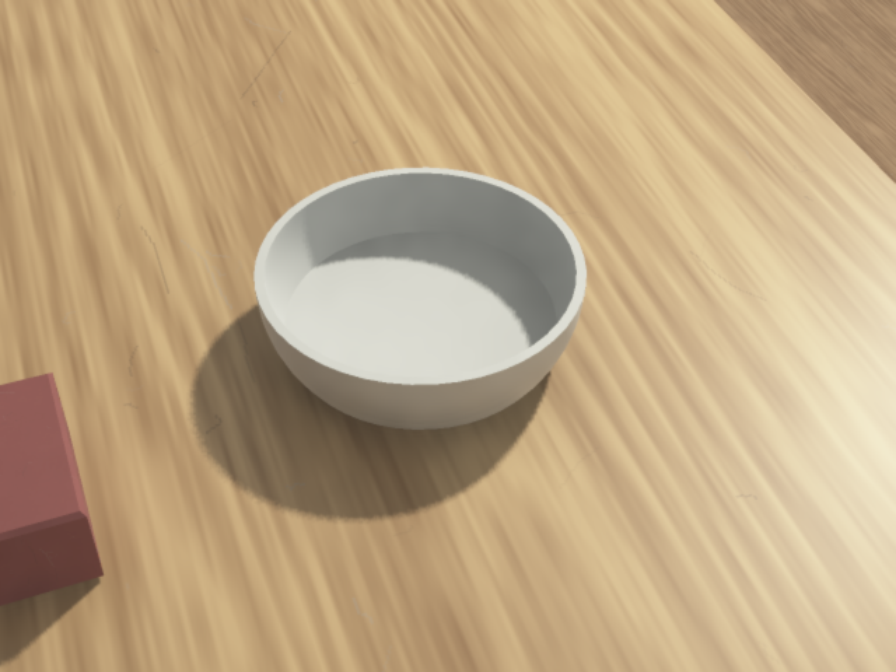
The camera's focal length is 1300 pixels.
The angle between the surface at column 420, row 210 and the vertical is 17°.
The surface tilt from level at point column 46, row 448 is 0°.
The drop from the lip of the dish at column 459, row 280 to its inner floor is 1.7 centimeters.
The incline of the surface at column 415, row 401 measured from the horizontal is 83°.
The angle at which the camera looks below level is 44°.
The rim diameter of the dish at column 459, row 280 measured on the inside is 7.5 centimeters.
